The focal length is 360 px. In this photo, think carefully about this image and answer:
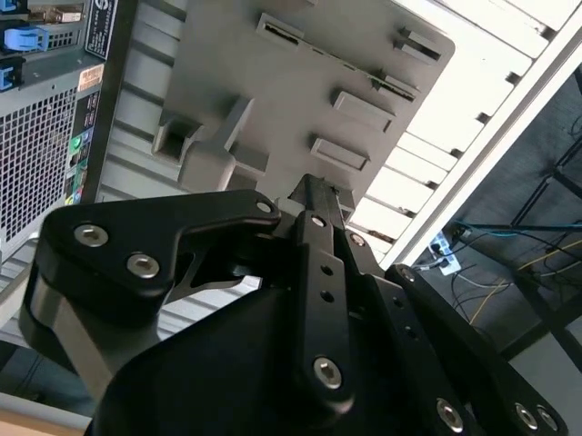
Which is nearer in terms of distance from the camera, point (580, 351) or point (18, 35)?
point (18, 35)

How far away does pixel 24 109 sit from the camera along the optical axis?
8.89 inches

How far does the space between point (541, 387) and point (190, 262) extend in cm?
190.5

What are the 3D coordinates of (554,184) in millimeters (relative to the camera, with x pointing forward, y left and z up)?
(1233, -915, 105)

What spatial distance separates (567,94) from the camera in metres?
1.100

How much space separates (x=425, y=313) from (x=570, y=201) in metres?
1.499

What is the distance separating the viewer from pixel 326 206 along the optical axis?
0.146 metres

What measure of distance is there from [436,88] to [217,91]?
0.654ft

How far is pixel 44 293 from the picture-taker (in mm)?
76

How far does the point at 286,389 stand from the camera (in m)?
0.064

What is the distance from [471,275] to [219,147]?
1513mm

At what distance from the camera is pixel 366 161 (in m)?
0.346

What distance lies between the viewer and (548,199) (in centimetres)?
125.9

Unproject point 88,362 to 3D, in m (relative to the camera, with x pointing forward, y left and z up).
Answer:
(0.069, 0.039, -0.029)

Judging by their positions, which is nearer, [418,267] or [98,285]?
[98,285]

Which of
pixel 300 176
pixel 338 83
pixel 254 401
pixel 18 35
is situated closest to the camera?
pixel 254 401

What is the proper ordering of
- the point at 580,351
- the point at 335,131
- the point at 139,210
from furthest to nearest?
the point at 580,351 > the point at 335,131 > the point at 139,210

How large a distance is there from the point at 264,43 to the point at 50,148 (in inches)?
7.56

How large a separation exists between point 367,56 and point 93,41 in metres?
0.231

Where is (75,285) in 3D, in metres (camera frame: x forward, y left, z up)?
(0.070, 0.042, -0.014)

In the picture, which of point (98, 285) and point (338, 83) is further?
point (338, 83)

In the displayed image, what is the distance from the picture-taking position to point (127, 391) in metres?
0.054

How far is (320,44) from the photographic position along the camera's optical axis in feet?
0.996
